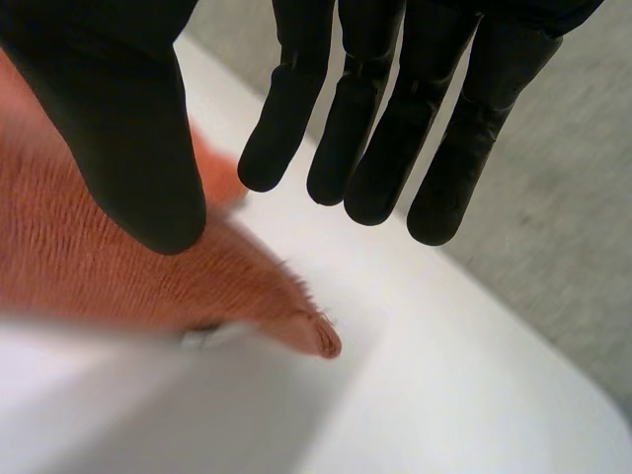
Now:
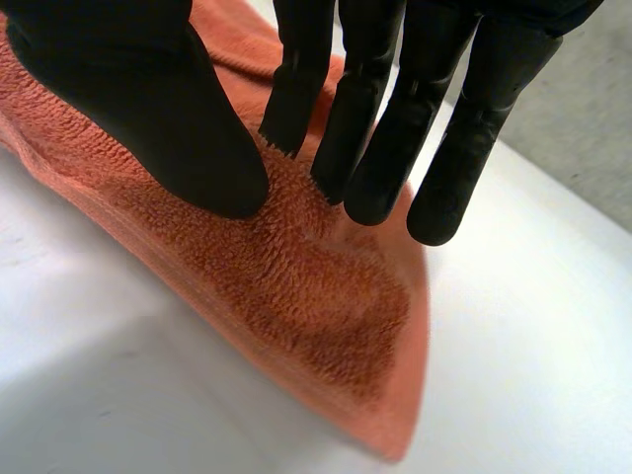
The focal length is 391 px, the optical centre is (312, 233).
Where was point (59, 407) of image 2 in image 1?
out of view
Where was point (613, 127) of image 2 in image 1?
[500, 220]
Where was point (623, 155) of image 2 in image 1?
[508, 245]
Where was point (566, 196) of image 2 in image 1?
[461, 279]
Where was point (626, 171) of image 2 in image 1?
[511, 260]
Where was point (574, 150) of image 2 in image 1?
[469, 237]
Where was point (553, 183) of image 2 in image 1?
[451, 266]
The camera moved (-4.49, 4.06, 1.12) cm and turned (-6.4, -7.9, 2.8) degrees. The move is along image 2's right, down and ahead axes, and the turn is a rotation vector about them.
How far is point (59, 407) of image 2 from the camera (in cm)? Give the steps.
Match in image 1: out of view, so can't triangulate
Depth: about 10.8 cm
